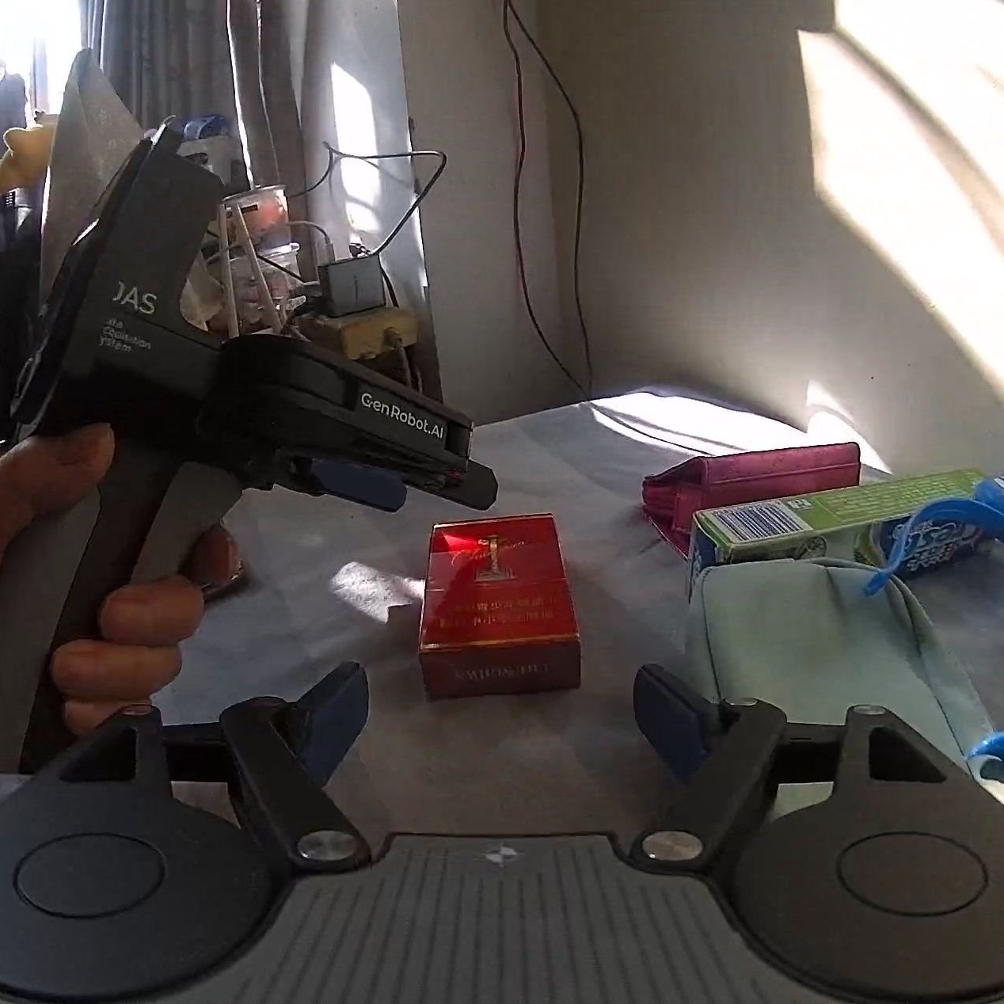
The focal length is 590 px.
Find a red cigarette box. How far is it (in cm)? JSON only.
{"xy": [497, 609], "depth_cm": 20.5}
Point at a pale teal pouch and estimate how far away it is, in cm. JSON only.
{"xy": [840, 664], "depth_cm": 16.6}
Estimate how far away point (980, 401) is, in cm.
25.5
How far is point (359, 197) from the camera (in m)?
0.56
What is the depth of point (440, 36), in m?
0.38
